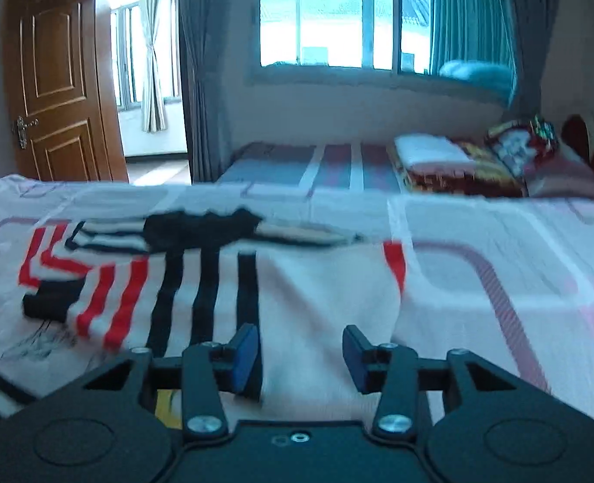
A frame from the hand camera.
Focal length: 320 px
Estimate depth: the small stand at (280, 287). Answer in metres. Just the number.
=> Small stand not found.
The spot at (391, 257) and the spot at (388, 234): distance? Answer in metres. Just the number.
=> 0.076
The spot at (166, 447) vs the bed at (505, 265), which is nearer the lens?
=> spot at (166, 447)
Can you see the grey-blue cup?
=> No.
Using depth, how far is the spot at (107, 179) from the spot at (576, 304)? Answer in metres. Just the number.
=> 2.552
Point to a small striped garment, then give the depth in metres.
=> (171, 291), 0.275 m
